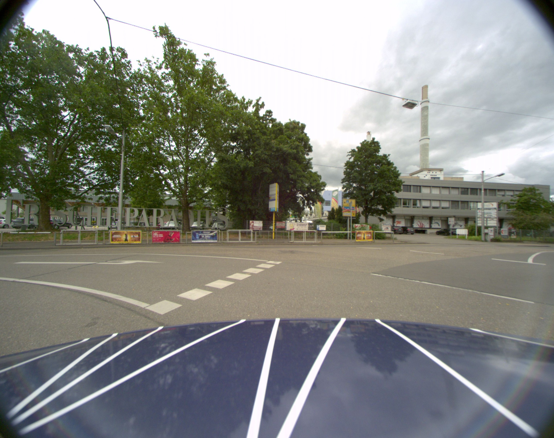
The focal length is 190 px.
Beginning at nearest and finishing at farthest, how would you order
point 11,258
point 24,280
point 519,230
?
point 24,280, point 11,258, point 519,230

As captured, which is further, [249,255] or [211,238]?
[211,238]

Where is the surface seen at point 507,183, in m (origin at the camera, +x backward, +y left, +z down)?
(-46.92, -55.34, -9.07)

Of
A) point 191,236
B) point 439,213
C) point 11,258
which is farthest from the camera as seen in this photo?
point 439,213

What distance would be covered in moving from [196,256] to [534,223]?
45.7 meters

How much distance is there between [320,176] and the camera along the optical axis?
21.4 meters

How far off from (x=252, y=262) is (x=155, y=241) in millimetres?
9828

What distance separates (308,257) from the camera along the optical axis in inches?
365

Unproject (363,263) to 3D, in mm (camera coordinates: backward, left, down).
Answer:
(-8131, -3570, 1755)

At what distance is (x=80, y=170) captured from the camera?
56.2 ft

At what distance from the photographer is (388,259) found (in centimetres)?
911

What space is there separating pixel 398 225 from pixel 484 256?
3935cm

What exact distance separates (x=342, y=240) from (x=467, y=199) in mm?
46117

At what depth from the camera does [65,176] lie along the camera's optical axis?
17066 millimetres

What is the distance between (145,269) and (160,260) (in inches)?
69.2

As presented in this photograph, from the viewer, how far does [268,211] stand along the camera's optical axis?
20.1 meters

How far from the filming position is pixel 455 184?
45078 millimetres

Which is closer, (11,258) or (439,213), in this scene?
(11,258)

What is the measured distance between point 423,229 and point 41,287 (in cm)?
5871

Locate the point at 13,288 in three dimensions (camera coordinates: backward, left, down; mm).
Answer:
(-4708, 6409, 1626)

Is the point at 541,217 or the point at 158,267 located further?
the point at 541,217

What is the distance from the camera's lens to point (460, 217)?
48.6 metres

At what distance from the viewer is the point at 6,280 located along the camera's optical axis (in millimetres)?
5267
